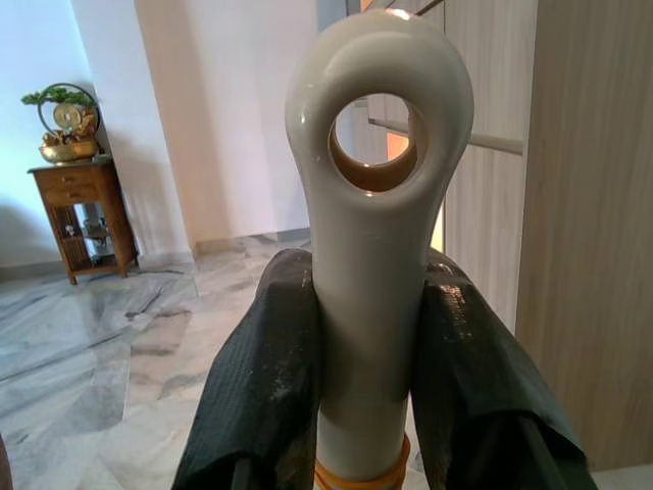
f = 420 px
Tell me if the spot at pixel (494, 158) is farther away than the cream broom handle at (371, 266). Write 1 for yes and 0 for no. 1
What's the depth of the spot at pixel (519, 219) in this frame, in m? 0.733 m
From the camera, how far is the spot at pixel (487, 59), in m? 0.772 m
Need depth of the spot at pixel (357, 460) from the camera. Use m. 0.089 m
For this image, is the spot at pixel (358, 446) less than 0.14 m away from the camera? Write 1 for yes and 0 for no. 1
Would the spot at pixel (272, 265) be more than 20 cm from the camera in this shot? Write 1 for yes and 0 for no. 0
